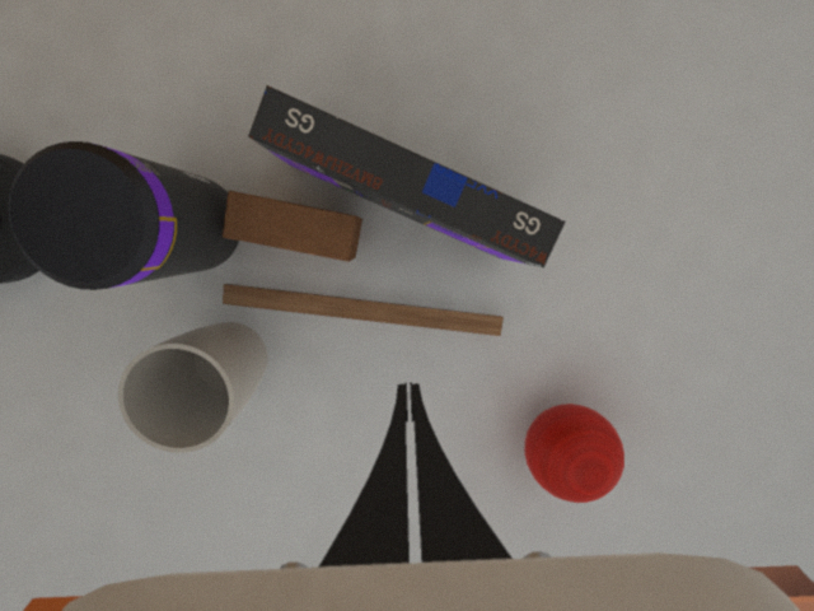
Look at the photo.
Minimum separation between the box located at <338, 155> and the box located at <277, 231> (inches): 0.5 inches
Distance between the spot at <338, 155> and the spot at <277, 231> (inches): 2.8 inches
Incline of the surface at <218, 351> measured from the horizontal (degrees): 90°
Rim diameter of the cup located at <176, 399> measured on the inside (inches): 2.3 inches
